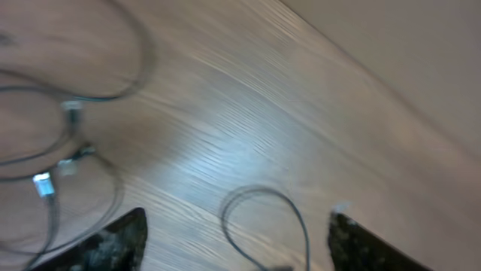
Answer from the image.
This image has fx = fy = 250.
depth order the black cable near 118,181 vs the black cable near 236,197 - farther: black cable near 236,197
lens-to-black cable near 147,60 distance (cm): 37
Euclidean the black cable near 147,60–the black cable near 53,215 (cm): 25
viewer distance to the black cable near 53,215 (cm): 33
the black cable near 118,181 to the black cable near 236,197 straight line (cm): 18
